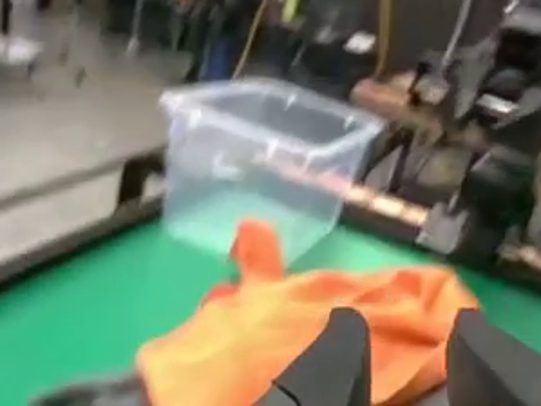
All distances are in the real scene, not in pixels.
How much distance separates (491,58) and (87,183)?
268.5 centimetres

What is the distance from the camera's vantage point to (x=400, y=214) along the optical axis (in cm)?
88.8

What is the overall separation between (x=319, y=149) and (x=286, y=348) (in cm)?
32.1

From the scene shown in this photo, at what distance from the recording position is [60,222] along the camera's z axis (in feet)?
8.425

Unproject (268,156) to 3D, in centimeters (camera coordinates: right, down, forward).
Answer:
(0.1, -4.5, 59.4)

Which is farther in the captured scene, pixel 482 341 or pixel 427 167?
pixel 427 167

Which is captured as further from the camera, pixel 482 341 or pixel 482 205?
pixel 482 205

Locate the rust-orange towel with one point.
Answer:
(308, 323)

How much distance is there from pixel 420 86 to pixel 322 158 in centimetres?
12.3

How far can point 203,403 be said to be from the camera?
26.3 cm

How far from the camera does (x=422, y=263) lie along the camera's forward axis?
0.755m

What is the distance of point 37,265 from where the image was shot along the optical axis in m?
0.543

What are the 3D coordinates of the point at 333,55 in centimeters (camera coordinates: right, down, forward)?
(53.1, -119.4, 481.2)

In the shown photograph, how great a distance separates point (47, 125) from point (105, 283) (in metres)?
3.351

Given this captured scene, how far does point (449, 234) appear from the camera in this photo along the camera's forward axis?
0.816 metres

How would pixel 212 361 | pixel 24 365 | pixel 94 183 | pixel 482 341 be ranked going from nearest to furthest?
pixel 482 341 → pixel 212 361 → pixel 24 365 → pixel 94 183

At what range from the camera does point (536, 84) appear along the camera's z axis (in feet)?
1.742

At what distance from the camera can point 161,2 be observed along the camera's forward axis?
5.656 meters
